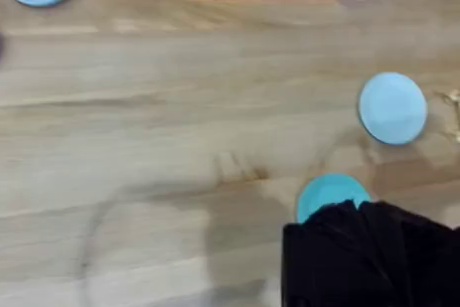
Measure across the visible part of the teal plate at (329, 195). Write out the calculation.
Real size ≈ 10.4 cm
Edge pixels: (296, 203), (361, 183)
Size in pixels = √((361 − 296)² + (203 − 183)²) = 68 px
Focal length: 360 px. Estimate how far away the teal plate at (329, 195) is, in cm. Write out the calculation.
Depth = focal length × real size ÷ size in pixels = 360 × 10.4 ÷ 68 = 55.1 cm
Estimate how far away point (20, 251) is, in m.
0.439
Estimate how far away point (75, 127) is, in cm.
46.7
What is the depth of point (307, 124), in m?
0.538
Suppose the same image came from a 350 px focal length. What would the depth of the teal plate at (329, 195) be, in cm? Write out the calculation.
Depth = focal length × real size ÷ size in pixels = 350 × 10.4 ÷ 68 = 53.5 cm
